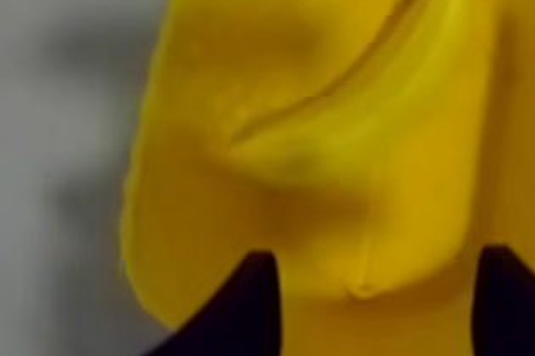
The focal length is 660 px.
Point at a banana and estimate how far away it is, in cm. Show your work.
Pixel: (309, 144)
Endpoints: (266, 181), (470, 14)
Span in pixels = sqrt((470 - 266)**2 + (181 - 14)**2) = 264 px
Actual span ~ 14.6 cm
Distance = focal length * actual span / span in pixels = 660 * 14.6 / 264 = 36.5 cm
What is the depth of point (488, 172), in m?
0.35
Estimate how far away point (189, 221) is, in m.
0.30
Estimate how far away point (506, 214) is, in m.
0.33
